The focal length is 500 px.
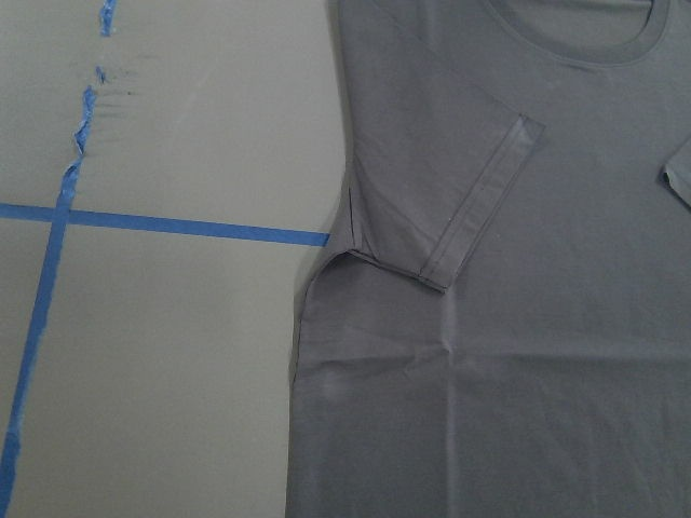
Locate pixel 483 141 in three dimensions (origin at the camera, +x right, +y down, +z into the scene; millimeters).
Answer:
(110, -96, 402)

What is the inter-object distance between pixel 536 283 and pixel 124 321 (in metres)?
0.290

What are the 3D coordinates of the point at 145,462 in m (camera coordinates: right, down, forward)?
(-0.122, 0.122, 0.305)

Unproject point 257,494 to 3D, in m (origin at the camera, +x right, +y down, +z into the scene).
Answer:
(-0.055, 0.144, 0.310)

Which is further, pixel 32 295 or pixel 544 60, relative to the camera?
pixel 544 60

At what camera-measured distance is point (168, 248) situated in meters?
0.342

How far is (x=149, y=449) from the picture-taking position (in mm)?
307

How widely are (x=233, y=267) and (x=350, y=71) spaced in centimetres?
18.4

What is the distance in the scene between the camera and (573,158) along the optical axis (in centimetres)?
41.1

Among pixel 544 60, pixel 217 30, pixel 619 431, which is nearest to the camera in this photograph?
pixel 619 431

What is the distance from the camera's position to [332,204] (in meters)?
0.369

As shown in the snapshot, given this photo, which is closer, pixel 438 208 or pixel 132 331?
pixel 132 331

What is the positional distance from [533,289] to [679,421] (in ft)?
0.460

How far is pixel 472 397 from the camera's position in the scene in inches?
13.58

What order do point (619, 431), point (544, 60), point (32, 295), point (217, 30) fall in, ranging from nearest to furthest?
point (32, 295)
point (619, 431)
point (217, 30)
point (544, 60)

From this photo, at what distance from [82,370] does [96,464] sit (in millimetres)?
57

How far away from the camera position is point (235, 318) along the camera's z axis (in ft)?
1.104

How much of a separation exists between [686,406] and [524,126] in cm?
24.5

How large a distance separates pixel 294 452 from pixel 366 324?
0.096m

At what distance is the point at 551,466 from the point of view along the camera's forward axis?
340 mm

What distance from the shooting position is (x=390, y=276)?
360mm

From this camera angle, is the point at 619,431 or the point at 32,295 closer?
the point at 32,295

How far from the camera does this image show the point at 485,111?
0.410 meters
